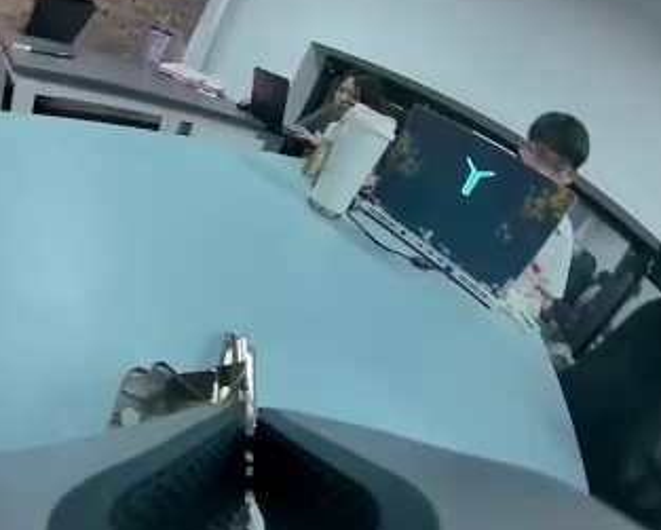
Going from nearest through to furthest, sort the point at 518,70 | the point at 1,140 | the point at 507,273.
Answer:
the point at 1,140 → the point at 507,273 → the point at 518,70

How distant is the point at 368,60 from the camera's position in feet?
6.424

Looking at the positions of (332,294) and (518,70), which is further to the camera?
(518,70)

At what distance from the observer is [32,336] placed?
0.119m

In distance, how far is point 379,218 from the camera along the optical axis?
0.709 m

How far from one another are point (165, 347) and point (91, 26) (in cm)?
292.5

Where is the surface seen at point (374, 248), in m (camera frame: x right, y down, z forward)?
(0.077, -0.029, 0.557)

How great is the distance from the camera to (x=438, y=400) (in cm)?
29.2

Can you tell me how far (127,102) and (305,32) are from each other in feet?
6.138

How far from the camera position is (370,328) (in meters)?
0.329

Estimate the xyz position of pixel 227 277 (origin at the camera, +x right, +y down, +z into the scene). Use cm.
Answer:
(-8.8, 1.2, 26.3)

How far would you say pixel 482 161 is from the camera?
0.594 meters

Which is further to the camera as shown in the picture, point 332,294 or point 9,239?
point 332,294

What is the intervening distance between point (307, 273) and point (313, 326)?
0.279 ft

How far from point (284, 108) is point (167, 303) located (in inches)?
46.08

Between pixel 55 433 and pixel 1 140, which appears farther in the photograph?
pixel 1 140

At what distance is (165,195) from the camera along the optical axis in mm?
317

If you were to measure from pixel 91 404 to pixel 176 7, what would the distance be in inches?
127.84

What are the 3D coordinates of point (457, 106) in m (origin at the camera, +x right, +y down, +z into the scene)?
(0.828, -0.963, 1.868)

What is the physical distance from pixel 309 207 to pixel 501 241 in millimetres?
382

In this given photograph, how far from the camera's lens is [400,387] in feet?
0.901

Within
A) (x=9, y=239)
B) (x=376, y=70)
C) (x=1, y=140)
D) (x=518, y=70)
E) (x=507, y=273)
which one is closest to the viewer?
(x=9, y=239)

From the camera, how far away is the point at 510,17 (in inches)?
61.57
